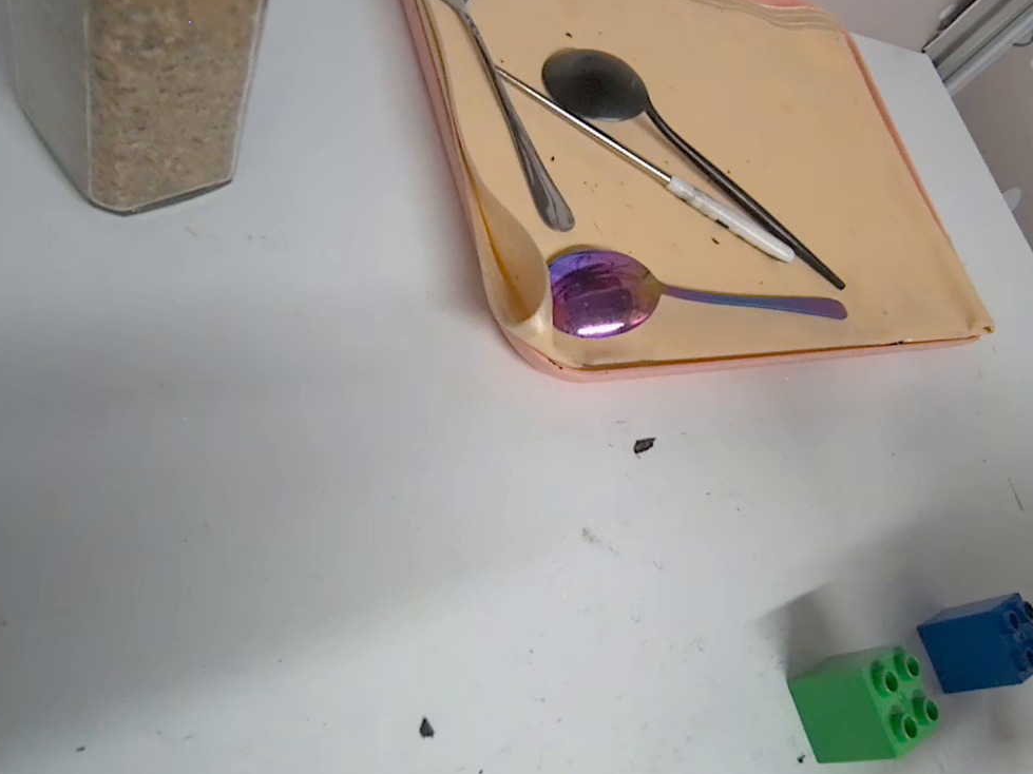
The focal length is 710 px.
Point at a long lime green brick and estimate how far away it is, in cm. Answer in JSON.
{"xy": [868, 713], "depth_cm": 26.7}
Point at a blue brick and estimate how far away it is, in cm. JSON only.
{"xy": [981, 642], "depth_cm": 32.5}
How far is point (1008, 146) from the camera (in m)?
0.69
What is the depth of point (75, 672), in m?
0.18
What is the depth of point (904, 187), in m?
0.50
